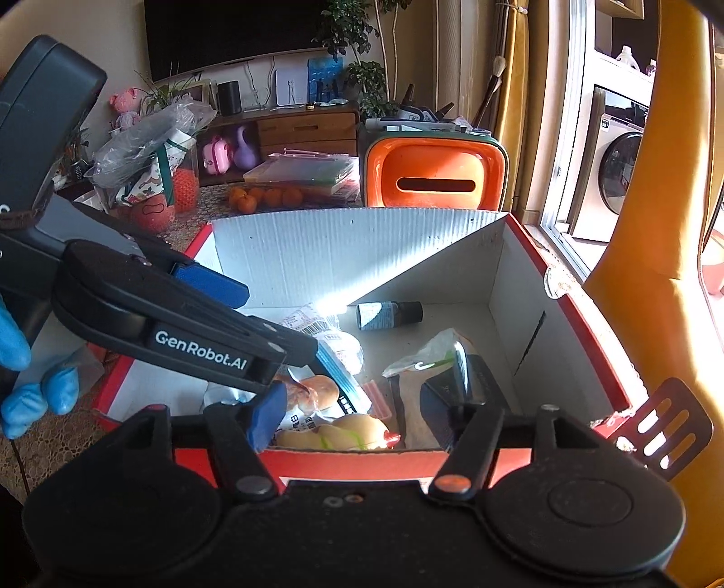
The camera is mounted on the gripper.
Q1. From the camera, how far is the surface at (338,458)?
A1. 12.3 cm

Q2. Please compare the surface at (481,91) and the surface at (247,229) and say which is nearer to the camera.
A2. the surface at (247,229)

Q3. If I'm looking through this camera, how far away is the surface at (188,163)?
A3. 51.3 cm

